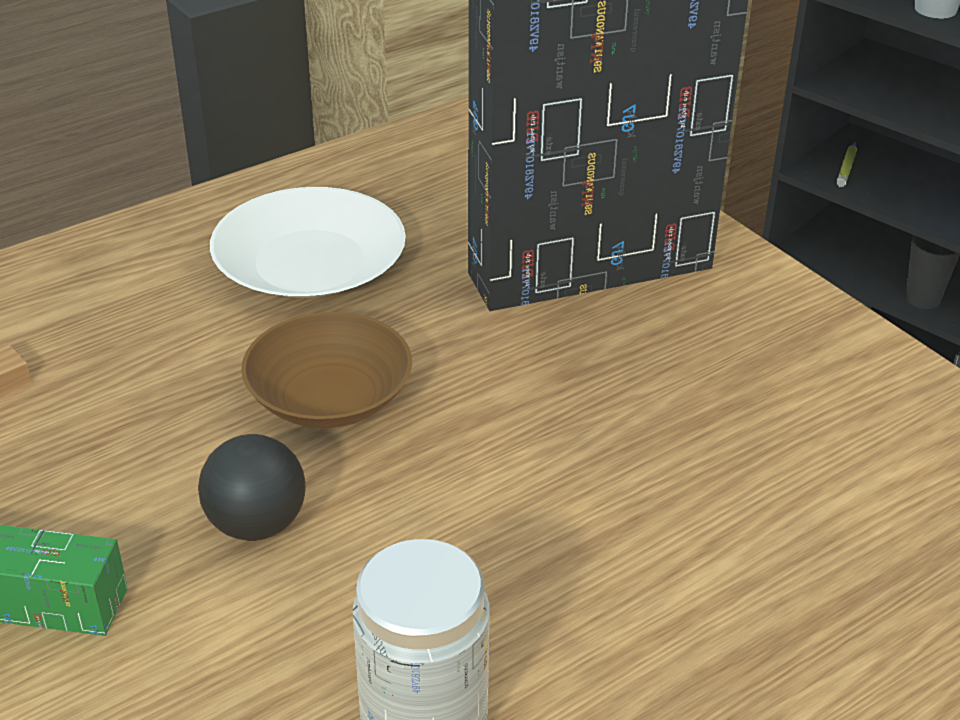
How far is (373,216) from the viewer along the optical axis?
1162mm

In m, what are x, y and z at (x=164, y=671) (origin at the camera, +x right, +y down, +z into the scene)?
(-0.182, 0.180, 0.820)

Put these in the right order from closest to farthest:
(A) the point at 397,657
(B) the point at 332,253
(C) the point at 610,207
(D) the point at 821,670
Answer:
(A) the point at 397,657
(D) the point at 821,670
(C) the point at 610,207
(B) the point at 332,253

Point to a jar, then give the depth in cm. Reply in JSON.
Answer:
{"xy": [422, 634], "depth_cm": 70.4}

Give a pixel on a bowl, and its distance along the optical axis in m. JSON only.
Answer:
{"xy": [327, 368], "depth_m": 1.030}

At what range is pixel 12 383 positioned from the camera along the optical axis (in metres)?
1.010

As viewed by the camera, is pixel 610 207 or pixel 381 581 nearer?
pixel 381 581

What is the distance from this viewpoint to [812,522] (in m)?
0.918

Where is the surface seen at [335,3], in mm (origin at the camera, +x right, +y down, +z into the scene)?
(-224, -552, 2197)

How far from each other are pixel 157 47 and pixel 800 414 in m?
2.695

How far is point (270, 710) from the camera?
2.621ft

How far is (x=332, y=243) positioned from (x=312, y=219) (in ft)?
0.112

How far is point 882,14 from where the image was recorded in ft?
6.766

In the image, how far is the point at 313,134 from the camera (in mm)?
2437

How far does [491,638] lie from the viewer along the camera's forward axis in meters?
0.841

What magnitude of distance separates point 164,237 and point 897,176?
4.922 ft

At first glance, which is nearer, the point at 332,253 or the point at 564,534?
the point at 564,534

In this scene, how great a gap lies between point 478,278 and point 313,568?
31.0 centimetres

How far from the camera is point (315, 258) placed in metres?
1.139
